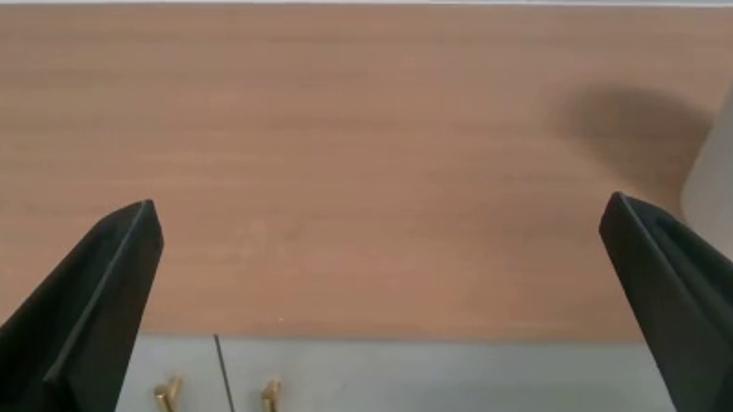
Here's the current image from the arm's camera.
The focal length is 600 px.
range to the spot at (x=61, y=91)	633 millimetres
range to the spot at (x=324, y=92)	635 millimetres
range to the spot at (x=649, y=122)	604 millimetres
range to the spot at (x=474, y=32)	780 millimetres
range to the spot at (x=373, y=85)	653 millimetres
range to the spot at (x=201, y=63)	688 millimetres
